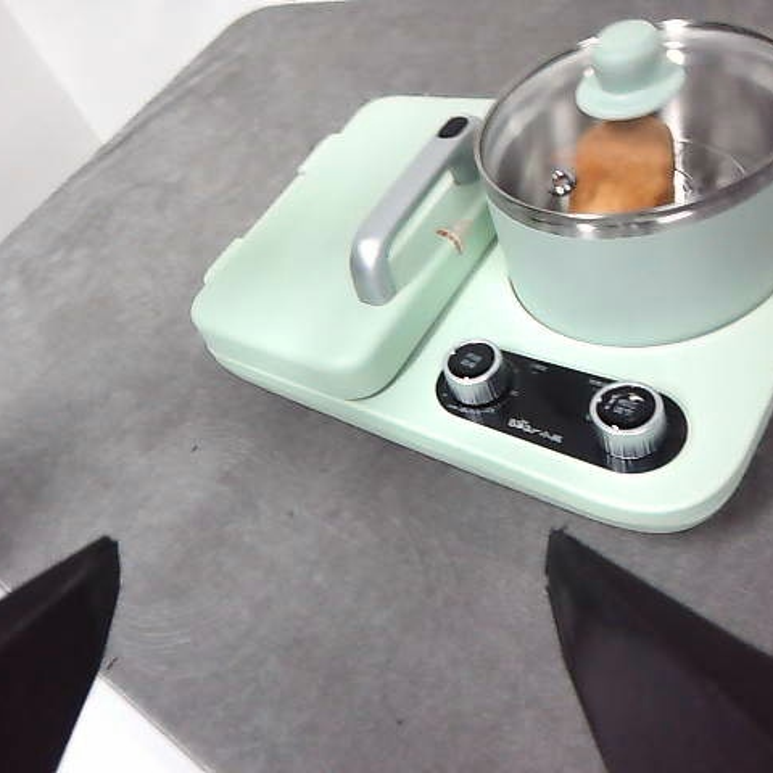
Query: Tapping the lid at (x=682, y=73) on its right edge sends it which way, away from the centre or toward the centre of the image?
A: toward the centre
B: away from the centre
Result: A
Query: To drag the orange-brown potato at (x=624, y=166) away from the centre of the photo, which way should it be pulled, left or right?
A: right
B: left
Result: A
